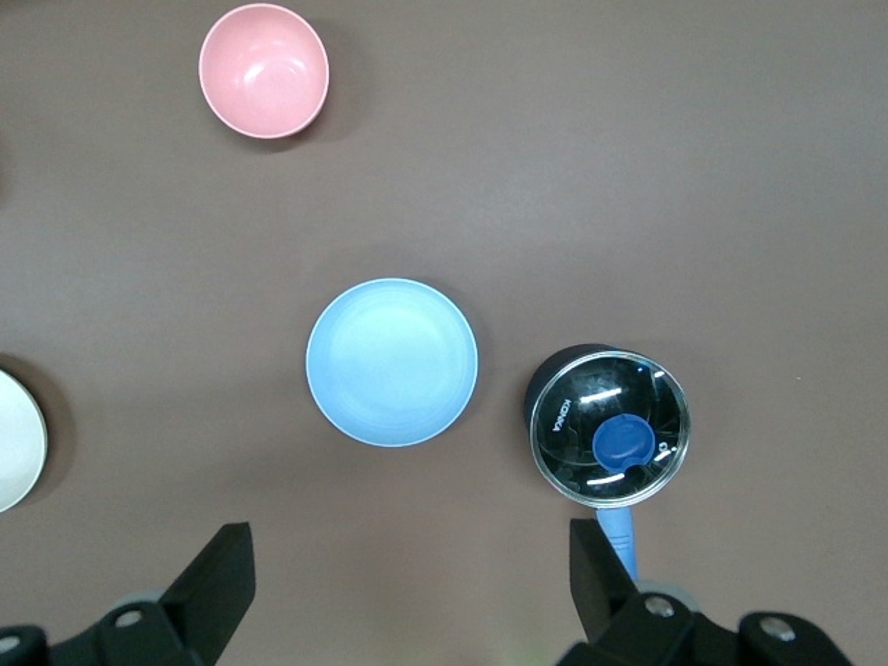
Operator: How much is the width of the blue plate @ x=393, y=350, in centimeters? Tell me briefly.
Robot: About 20 cm across.
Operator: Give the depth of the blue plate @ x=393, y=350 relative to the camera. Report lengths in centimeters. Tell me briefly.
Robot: Somewhere near 64 cm.
